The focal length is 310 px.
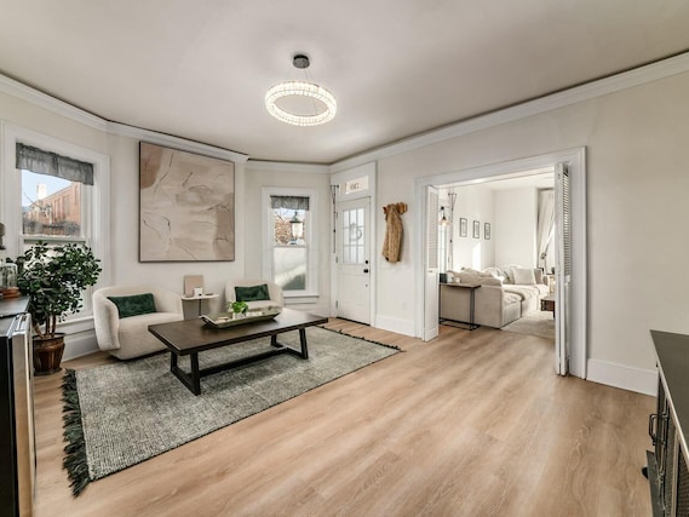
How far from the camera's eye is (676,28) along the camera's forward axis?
2.24 metres

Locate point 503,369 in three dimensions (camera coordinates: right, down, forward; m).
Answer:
(1.61, 1.14, 3.26)

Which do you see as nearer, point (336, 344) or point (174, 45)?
point (174, 45)

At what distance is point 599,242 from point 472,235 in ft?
16.2

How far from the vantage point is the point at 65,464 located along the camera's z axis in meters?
1.73

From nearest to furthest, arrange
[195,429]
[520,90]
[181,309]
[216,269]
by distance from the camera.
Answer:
[195,429] < [520,90] < [181,309] < [216,269]

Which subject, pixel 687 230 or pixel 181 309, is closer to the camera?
pixel 687 230

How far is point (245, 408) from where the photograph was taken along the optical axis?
239 cm

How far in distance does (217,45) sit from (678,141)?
145 inches

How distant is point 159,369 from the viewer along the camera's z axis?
305 cm

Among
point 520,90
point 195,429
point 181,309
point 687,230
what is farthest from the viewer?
point 181,309

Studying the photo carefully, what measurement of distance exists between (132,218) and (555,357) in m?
5.22

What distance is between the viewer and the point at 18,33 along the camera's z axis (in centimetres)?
218

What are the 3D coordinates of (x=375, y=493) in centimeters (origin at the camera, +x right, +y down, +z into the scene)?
(16, 121, 162)

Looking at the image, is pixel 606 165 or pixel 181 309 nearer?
pixel 606 165

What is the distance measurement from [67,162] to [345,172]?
3675 millimetres

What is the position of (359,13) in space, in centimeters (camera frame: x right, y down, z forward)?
(9, -157, 203)

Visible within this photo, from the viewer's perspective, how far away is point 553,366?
10.9 ft

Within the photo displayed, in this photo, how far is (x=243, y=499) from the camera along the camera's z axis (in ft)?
5.10

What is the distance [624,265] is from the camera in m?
2.87

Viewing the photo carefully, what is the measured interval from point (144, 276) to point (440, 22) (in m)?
4.22

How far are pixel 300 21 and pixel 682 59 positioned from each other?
9.71 feet

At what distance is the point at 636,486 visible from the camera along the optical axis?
1.70 m
